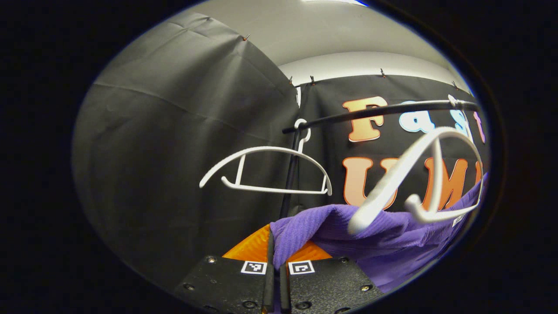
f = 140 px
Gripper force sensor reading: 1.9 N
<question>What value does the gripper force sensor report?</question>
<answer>1.9 N</answer>
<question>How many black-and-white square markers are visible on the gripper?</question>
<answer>Two markers.</answer>
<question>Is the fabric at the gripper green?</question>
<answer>No, it is not green.</answer>
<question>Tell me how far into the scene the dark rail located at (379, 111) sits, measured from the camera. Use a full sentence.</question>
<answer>From where the picture was taken, the dark rail located at (379, 111) is about 17cm away.</answer>
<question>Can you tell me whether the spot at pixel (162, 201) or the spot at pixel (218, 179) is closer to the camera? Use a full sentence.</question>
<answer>Depth-wise, of the spot at pixel (162, 201) and the spot at pixel (218, 179), the nearer is the spot at pixel (162, 201).</answer>
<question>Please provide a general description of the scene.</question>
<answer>The wide-angle view shows white clothes hangers and a dark rail in front of black fabric hung as a backdrop. Large colorful letters are attached to the backdrop on the right. Purple fabric lies at the orange-tipped gripper in the foreground.</answer>
